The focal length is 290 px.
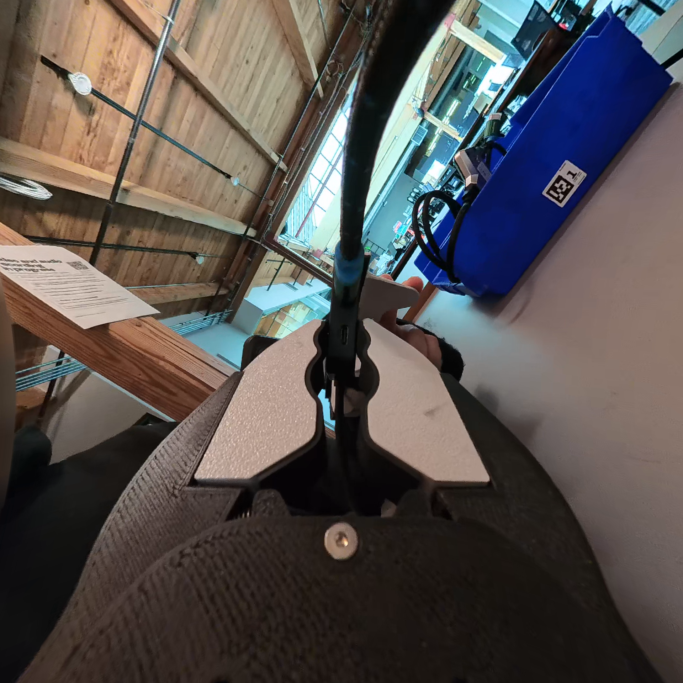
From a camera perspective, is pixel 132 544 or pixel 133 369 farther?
pixel 133 369

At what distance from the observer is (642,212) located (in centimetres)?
23.0

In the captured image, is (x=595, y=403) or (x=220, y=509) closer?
(x=220, y=509)

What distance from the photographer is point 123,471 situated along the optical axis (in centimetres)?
32.3

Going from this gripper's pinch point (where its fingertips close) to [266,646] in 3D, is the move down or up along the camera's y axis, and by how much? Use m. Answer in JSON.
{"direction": "down", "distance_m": 0.050}

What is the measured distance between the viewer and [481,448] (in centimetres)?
7.0

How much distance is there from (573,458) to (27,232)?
354.2cm

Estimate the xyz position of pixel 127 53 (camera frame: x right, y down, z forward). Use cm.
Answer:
(-167.4, -224.6, 223.8)

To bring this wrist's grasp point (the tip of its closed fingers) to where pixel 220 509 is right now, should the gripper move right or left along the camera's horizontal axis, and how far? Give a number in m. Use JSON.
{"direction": "left", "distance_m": 0.025}

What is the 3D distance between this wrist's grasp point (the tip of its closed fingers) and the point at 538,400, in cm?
17.0

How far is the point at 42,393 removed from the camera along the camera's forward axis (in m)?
3.13

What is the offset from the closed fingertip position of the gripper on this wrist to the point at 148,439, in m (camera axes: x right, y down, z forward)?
(-0.251, 0.135, 0.227)

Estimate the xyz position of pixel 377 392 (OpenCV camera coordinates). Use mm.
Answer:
(11, 15, 86)

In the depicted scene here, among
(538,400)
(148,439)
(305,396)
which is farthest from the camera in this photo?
(148,439)

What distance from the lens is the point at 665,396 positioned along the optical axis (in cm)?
14.1

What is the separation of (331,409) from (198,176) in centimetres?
440.3

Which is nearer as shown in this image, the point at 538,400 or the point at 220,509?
the point at 220,509

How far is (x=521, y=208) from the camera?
0.33 metres

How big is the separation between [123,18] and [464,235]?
3.34m

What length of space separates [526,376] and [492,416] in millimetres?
198

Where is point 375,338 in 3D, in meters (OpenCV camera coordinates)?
(0.013, -0.001, 0.112)

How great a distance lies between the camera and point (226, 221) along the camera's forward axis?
426.4 cm

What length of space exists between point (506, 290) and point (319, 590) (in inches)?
15.32

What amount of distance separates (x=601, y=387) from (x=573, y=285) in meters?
0.12

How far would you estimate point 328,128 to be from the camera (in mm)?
4810

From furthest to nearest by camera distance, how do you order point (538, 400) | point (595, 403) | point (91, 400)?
1. point (91, 400)
2. point (538, 400)
3. point (595, 403)

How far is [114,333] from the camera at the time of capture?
0.85 m
